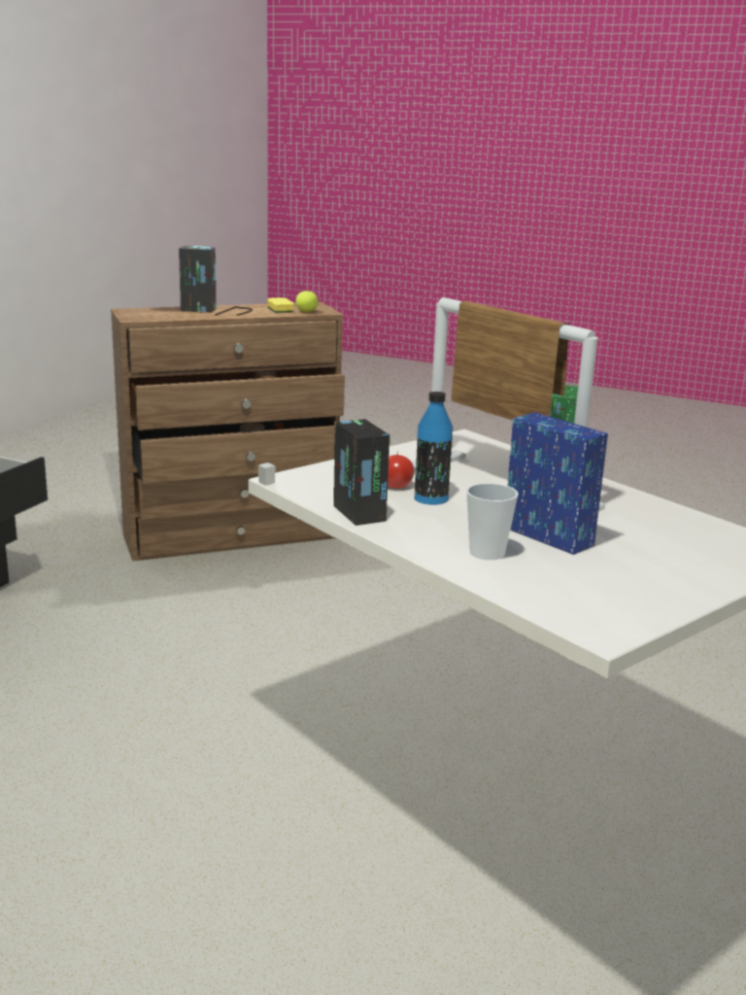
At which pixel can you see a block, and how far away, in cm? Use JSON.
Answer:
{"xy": [266, 473], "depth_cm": 197.9}

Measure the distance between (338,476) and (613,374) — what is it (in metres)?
3.712

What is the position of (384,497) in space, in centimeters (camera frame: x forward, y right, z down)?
(182.0, 1.9, -0.1)

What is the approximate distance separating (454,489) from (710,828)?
0.851m

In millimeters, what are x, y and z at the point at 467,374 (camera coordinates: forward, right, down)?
(1991, 181, -234)

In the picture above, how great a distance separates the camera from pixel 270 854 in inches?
77.19

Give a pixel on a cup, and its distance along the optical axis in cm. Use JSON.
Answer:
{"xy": [490, 519], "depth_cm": 166.5}

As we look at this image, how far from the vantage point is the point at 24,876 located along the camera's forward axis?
6.175 ft

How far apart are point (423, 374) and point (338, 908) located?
3.871 metres

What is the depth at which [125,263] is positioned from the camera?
4.772 meters

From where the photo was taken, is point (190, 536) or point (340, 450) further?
point (190, 536)

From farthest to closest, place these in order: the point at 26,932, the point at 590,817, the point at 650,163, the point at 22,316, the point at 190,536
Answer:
the point at 650,163, the point at 22,316, the point at 190,536, the point at 590,817, the point at 26,932

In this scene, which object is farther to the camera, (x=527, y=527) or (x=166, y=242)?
(x=166, y=242)

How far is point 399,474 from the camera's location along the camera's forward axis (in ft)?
6.443

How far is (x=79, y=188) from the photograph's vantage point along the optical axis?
440.1 centimetres

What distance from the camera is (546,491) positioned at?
174.1 centimetres

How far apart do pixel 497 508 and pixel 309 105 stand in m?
4.431

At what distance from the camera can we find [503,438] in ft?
14.600

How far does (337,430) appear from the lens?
183.7cm
